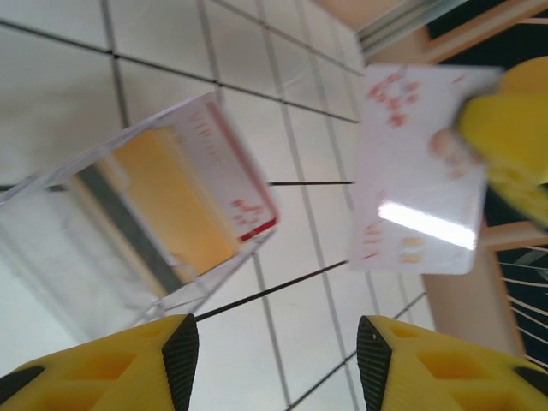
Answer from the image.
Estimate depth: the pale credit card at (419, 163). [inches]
In camera coordinates, the pale credit card at (419, 163) has a depth of 5 inches.
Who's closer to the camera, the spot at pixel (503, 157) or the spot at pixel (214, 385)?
The nearer to the camera, of the spot at pixel (503, 157) and the spot at pixel (214, 385), is the spot at pixel (503, 157).
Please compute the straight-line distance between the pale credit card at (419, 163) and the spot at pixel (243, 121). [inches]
Straight-line distance, the pale credit card at (419, 163) to the spot at pixel (243, 121): 9 inches.
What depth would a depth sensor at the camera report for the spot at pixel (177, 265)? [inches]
The picture puts the spot at pixel (177, 265) at a depth of 8 inches.
